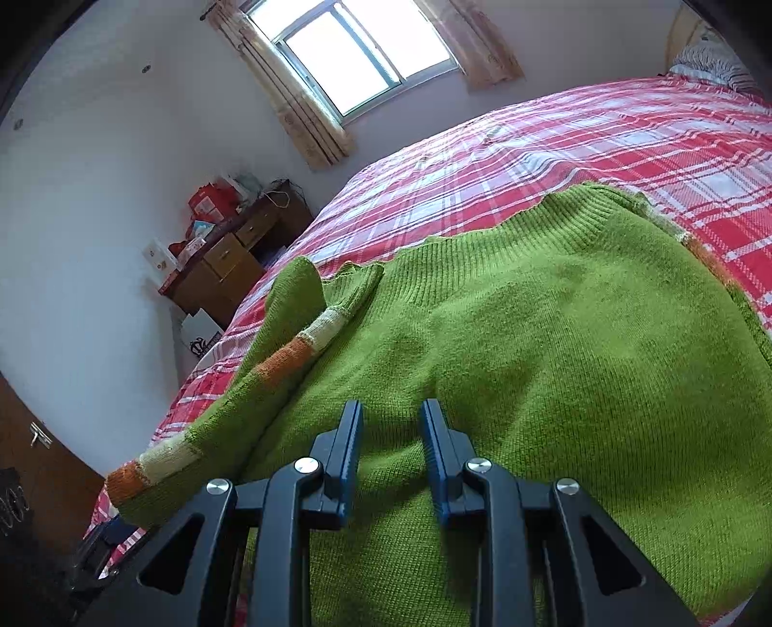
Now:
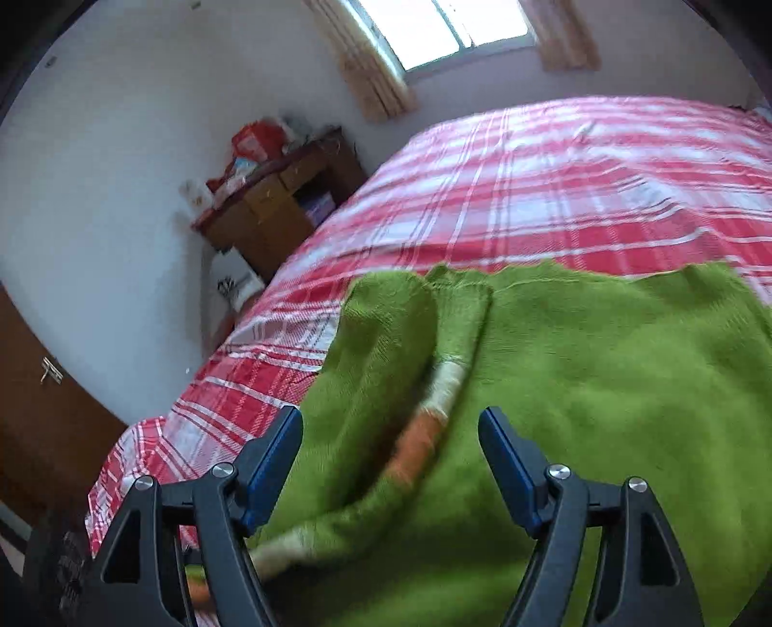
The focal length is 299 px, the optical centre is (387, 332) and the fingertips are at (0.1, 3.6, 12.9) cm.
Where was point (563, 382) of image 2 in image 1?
[426, 306]
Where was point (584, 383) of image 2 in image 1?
[444, 301]
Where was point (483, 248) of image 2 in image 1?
[385, 246]
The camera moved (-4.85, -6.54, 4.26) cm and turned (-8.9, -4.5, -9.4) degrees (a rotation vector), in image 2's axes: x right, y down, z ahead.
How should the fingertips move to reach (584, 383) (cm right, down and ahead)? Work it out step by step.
In image 1: (444, 301)
Lens distortion: too large to triangulate
Estimated depth ~ 12.8 cm
Right of the camera ~ 10.2 cm
Down from the camera ~ 2.6 cm
Offset = (right, down, depth) - fingertips = (10.2, 2.6, 12.8) - (0.1, 3.6, 12.9) = (10.1, -1.0, -0.1) cm
Between the fingers? no
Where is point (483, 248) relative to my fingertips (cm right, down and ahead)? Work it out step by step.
In image 1: (385, 246)
Lens distortion: too large to triangulate
Estimated depth ~ 26.7 cm
Right of the camera ~ 9.1 cm
Down from the camera ~ -8.0 cm
Offset = (right, down, depth) - fingertips = (9.1, -8.0, 26.7) - (0.1, 3.6, 12.9) = (9.0, -11.6, 13.8) cm
Between the fingers? no
